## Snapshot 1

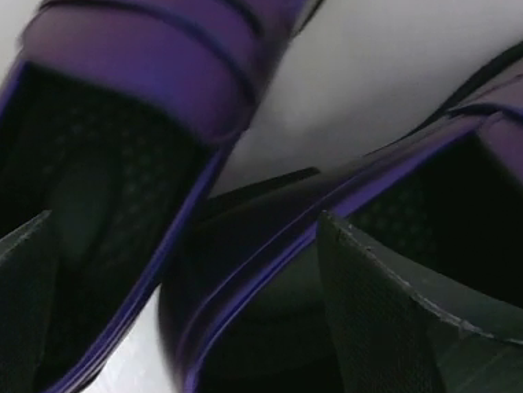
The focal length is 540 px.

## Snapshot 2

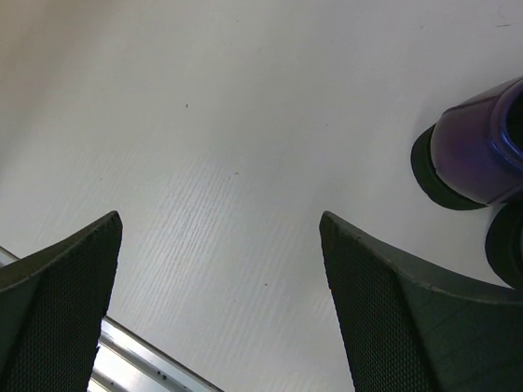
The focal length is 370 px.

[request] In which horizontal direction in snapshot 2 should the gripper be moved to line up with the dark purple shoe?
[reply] Right.
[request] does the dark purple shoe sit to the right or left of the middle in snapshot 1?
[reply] Left.
